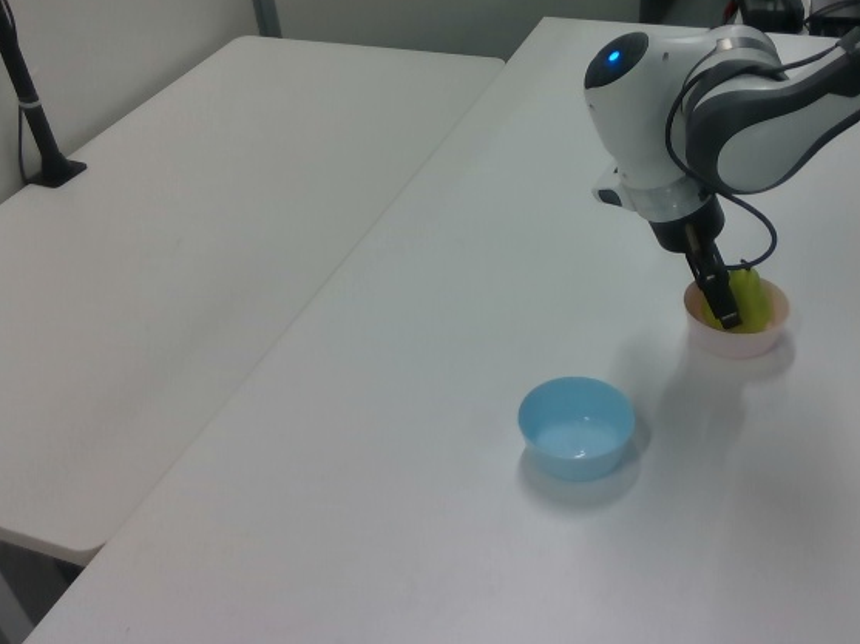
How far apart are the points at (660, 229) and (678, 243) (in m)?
0.02
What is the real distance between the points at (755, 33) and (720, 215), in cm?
19.4
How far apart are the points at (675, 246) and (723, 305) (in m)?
0.09
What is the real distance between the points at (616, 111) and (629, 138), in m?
0.03
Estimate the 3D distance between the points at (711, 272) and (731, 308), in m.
0.05
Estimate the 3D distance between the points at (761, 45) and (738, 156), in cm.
13.3
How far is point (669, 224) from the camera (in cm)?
95.7
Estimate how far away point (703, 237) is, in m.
0.96
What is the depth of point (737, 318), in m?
1.03
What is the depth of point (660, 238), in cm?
98.2
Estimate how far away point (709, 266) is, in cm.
97.7
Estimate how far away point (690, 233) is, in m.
0.96
